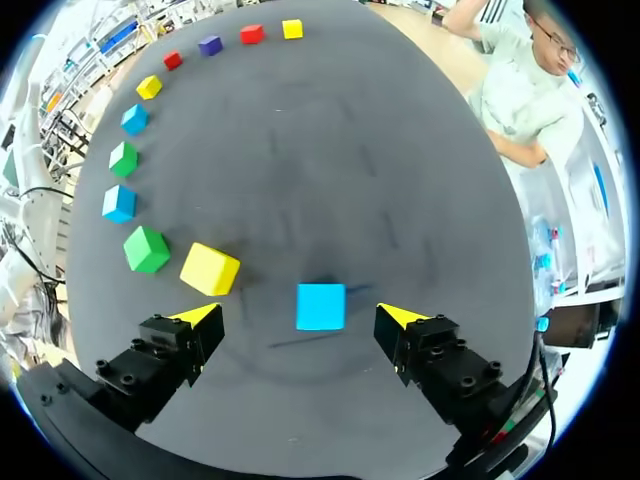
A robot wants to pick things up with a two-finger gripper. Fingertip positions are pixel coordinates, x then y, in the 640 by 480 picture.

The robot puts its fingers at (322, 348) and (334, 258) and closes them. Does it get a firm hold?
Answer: Yes

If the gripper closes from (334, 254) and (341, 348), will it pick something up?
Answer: Yes

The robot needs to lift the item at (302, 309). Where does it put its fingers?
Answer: [[284, 303], [354, 303]]

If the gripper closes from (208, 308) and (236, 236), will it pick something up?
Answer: Yes

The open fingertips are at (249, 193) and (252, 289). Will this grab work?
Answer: No

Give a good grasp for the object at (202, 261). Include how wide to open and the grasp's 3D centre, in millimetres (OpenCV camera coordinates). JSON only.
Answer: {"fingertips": [[199, 303], [232, 234]], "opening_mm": 64, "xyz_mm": [-73, 29, 156]}

